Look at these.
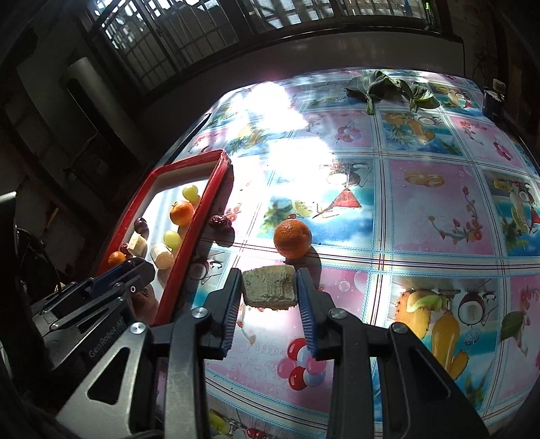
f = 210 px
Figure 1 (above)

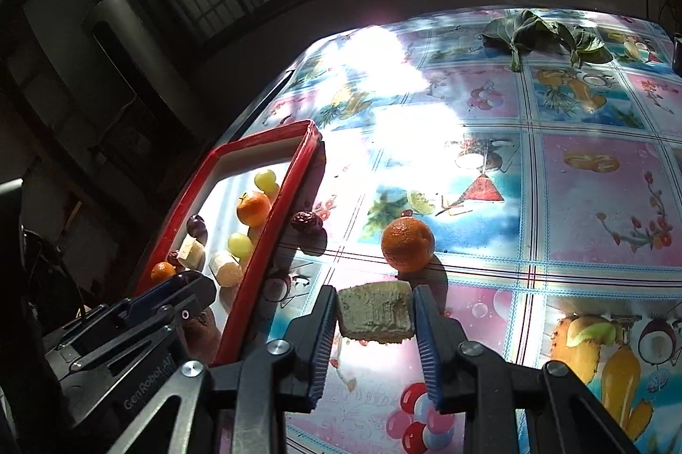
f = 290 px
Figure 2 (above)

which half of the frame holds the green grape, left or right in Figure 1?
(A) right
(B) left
(B)
